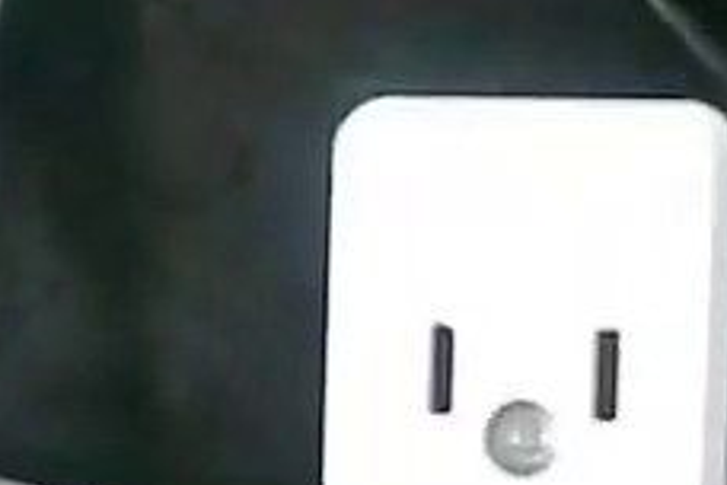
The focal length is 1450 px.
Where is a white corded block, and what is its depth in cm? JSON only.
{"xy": [534, 250], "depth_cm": 10.7}
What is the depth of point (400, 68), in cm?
12.8
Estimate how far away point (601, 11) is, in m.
0.124
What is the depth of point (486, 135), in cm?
10.8
